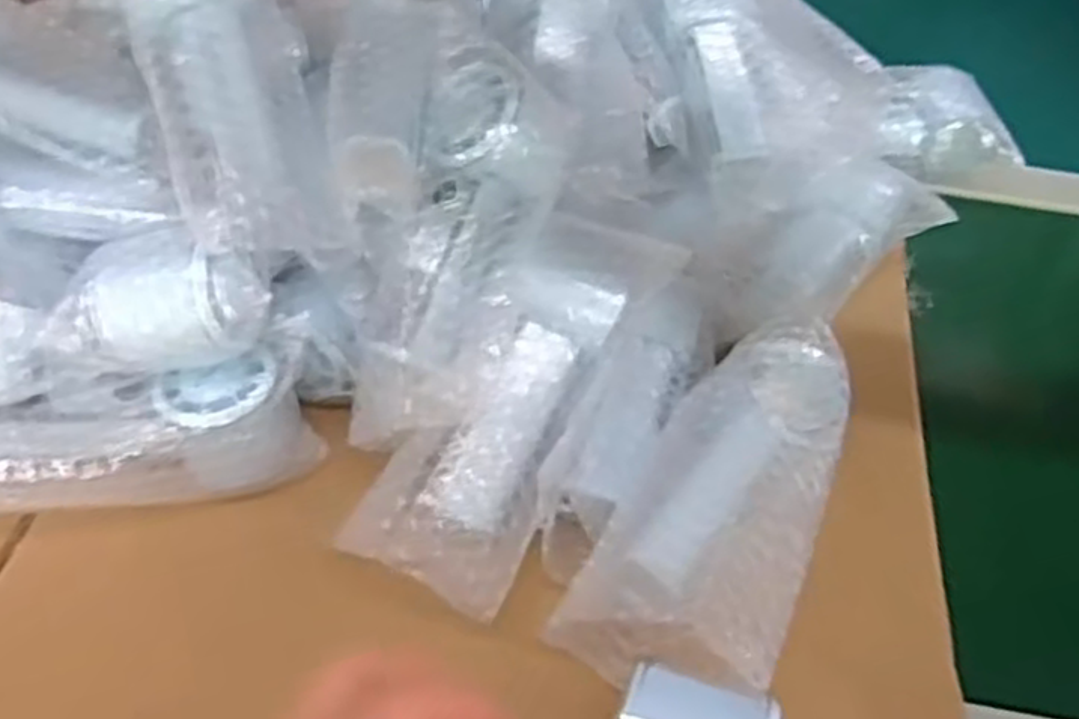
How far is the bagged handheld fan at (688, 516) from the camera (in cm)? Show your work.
Endpoints: (830, 328), (617, 686)
True span ≈ 19.1 cm
Span in the image = √((830 - 617)² + (686 - 328)²) = 417 px
Focal length ≈ 1060 px
Depth = focal length · true span / span in the image = 1060 · 19.1 / 417 = 48.6 cm
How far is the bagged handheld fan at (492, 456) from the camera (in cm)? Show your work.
Endpoints: (605, 224), (415, 578)
True span ≈ 18.6 cm
Span in the image = √((605 - 415)² + (578 - 224)²) = 402 px
Depth = focal length · true span / span in the image = 1060 · 18.6 / 402 = 49.0 cm
